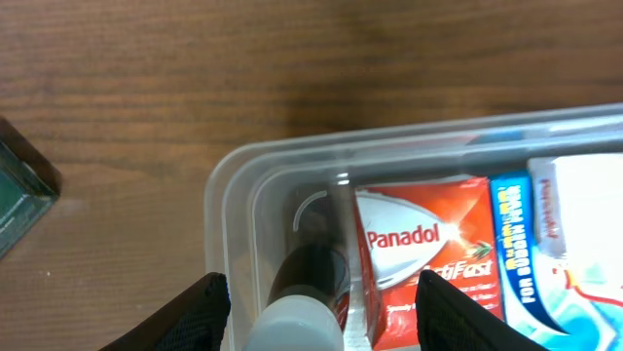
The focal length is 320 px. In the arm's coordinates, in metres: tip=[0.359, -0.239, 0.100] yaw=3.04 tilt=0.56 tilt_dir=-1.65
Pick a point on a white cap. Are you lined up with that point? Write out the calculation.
White cap: pixel (295, 326)
Spot straight below the gripper: (311, 285)
Error right in the image: about -0.004 m
Error up in the image: about -0.008 m
Image right, in the arm's axes = (cos(yaw), sin(yaw)) = (cos(3.04), sin(3.04)) = (-0.995, 0.101)
Image up, in the arm's axes = (-sin(yaw), cos(yaw)) = (-0.101, -0.995)
Move = error right * image right + error up * image up = -0.004 * (-0.995, 0.101) + (-0.008) * (-0.101, -0.995) = (0.005, 0.008) m
Target = tip + move = (0.359, -0.239) + (0.005, 0.008) = (0.364, -0.231) m
Length of the move = sqrt(0.005^2 + 0.008^2) = 0.009 m
Lined up (within 0.02 m)? 0.009 < 0.02, so yes
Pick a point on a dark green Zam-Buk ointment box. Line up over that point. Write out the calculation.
Dark green Zam-Buk ointment box: pixel (29, 195)
Spot straight below the gripper: (311, 285)
Error right in the image: about -0.172 m
Error up in the image: about 0.031 m
Image right, in the arm's axes = (cos(yaw), sin(yaw)) = (cos(3.04), sin(3.04)) = (-0.995, 0.101)
Image up, in the arm's axes = (-sin(yaw), cos(yaw)) = (-0.101, -0.995)
Move = error right * image right + error up * image up = -0.172 * (-0.995, 0.101) + 0.031 * (-0.101, -0.995) = (0.168, -0.048) m
Target = tip + move = (0.359, -0.239) + (0.168, -0.048) = (0.527, -0.287) m
Length of the move = sqrt(0.168^2 + (-0.048)^2) = 0.175 m
Lined up before moving (within 0.02 m)? 0.175 >= 0.02, so no
